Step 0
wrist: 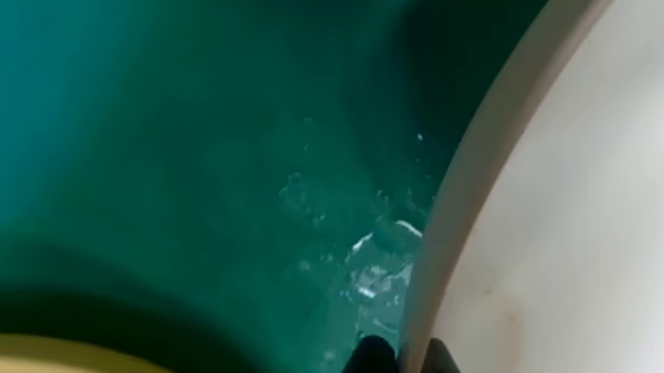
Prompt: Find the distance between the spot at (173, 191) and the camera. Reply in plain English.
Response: The z-distance from the camera to the spot at (173, 191) is 16.3 centimetres.

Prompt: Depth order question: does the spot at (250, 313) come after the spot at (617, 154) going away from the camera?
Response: Yes.

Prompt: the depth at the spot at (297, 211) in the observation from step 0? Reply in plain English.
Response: From where the picture was taken, the spot at (297, 211) in the observation from step 0 is about 16.4 centimetres away.

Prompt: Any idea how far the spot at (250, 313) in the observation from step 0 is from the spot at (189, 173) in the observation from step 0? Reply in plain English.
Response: The segment joining the spot at (250, 313) in the observation from step 0 and the spot at (189, 173) in the observation from step 0 has a length of 4.2 centimetres.

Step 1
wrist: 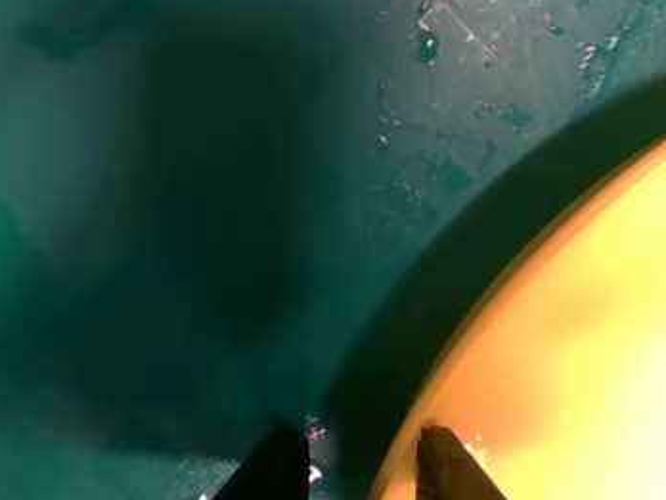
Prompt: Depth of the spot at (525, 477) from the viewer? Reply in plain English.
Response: Along the camera's viewing axis, the spot at (525, 477) is 10.1 centimetres out.

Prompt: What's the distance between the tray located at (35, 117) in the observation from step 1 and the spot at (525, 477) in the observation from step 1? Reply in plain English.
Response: The estimated distance from the spot at (525, 477) in the observation from step 1 to the tray located at (35, 117) in the observation from step 1 is 9.2 centimetres.

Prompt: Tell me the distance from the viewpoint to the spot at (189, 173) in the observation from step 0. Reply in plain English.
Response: From the look of it, the spot at (189, 173) in the observation from step 0 is 16.1 centimetres from the camera.

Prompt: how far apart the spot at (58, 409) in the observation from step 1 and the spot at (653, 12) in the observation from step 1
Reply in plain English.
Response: The actual distance between the spot at (58, 409) in the observation from step 1 and the spot at (653, 12) in the observation from step 1 is close to 10.6 centimetres.

